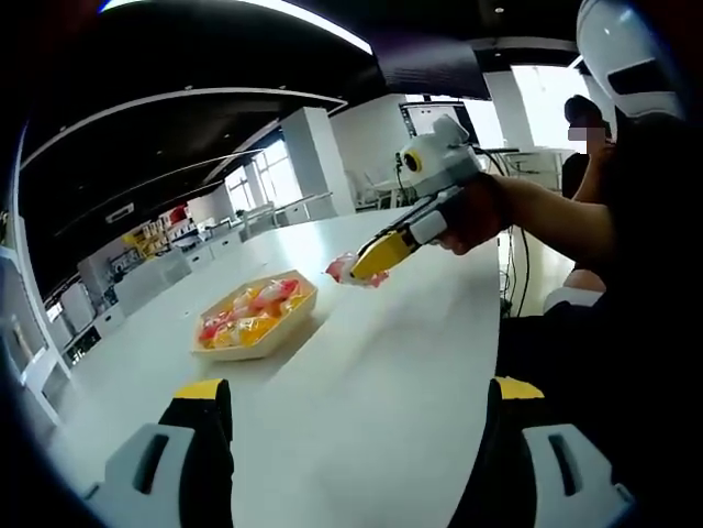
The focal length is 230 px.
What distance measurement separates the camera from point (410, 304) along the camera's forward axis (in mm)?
267

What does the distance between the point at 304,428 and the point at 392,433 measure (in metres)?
0.069

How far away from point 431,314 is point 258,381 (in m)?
0.198

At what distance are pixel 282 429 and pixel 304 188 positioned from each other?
14.647ft

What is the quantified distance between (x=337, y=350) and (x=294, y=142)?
4.527 meters

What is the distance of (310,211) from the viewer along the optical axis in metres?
3.618

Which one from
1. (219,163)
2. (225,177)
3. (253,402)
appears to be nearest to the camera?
(253,402)

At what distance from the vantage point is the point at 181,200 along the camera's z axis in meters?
4.866

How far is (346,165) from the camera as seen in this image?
15.830 ft

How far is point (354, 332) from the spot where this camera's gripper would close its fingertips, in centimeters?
12.5

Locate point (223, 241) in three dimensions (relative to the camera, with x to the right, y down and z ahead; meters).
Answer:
(-1.487, -0.290, 2.227)

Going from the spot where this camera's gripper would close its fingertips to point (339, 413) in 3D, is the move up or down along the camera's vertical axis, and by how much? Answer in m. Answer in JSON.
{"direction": "down", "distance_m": 0.063}

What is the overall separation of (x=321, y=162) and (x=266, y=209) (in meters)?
1.652

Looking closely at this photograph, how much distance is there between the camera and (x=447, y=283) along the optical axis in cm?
28.2

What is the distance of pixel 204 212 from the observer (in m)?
5.285

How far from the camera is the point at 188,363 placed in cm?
25.5

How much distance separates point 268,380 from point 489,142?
4.554 meters

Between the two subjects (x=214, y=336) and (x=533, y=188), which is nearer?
(x=533, y=188)

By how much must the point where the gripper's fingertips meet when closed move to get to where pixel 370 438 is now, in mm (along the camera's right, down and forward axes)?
(11, 67, 4)

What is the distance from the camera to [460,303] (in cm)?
23.8

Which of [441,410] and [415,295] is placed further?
[415,295]

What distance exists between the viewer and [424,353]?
0.626ft

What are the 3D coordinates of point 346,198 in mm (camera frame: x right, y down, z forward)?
(-232, -1317, 4273)

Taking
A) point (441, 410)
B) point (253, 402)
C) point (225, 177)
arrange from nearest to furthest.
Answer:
1. point (441, 410)
2. point (253, 402)
3. point (225, 177)

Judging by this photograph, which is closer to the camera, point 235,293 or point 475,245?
point 475,245

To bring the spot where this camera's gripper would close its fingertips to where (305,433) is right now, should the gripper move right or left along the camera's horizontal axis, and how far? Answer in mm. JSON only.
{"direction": "left", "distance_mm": 38}

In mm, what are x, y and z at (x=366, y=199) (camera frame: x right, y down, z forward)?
(105, -940, 3106)
